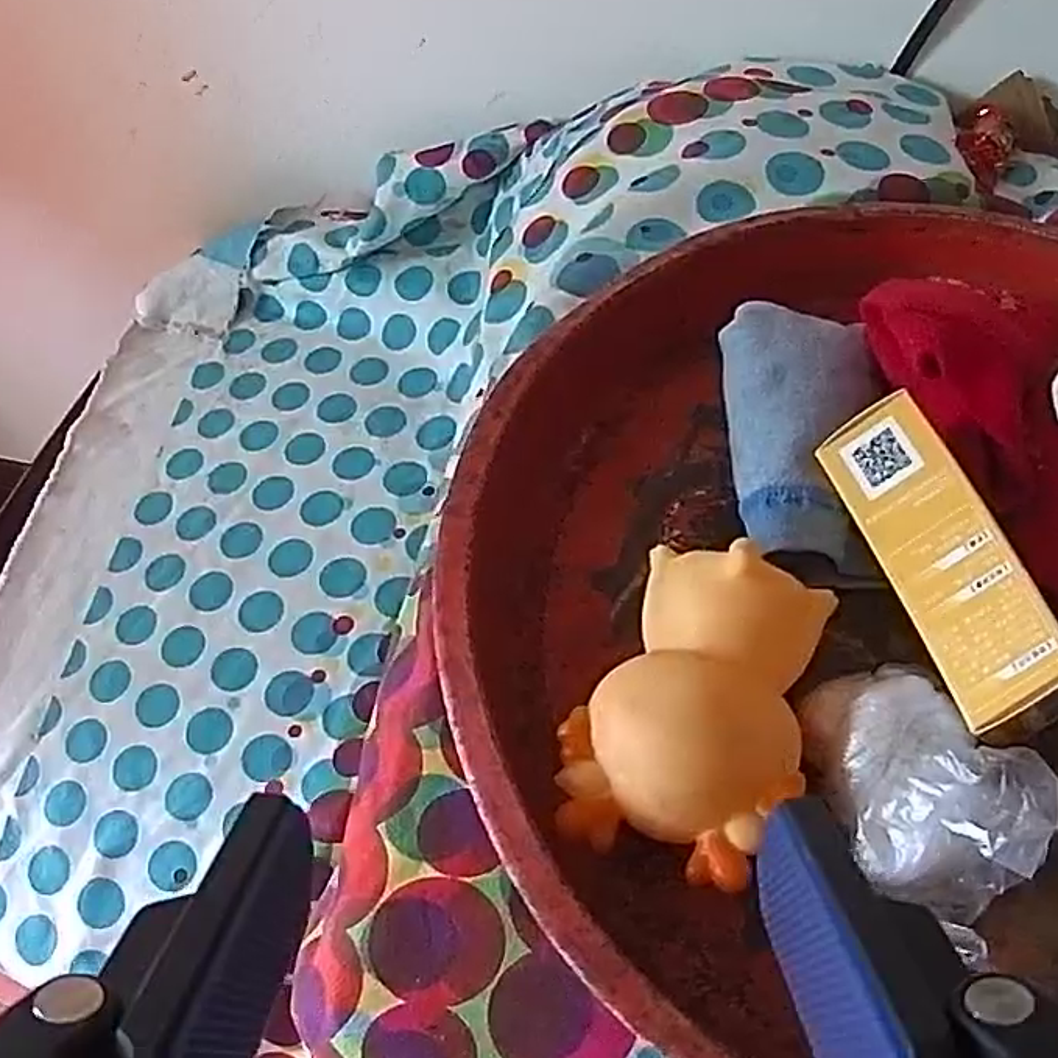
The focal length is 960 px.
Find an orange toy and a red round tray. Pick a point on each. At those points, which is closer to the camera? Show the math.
Orange toy: at (681, 747), depth ≈ 20.5 cm
Red round tray: at (594, 452), depth ≈ 31.2 cm
Compare the depths: 20.5 < 31.2
Answer: orange toy
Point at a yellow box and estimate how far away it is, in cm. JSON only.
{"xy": [1010, 670], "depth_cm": 19.7}
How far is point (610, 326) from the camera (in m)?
0.306
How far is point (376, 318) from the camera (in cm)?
57.9
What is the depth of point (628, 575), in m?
0.283
